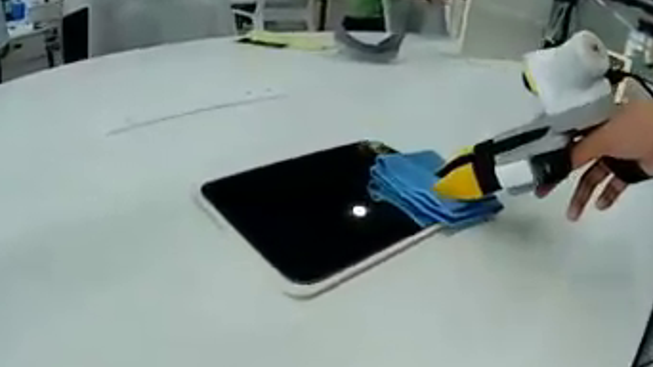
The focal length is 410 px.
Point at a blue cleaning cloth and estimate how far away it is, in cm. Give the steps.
Pixel: (400, 180)
Endpoints: (376, 160), (481, 219)
Apparent span = √((481 - 376)² + (219 - 160)²) = 120 px
True span ≈ 11.7 cm
Depth = focal length · true span / apparent span = 410 · 11.7 / 120 = 40.0 cm
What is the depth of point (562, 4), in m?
1.578
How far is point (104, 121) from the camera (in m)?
0.517
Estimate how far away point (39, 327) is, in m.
0.228
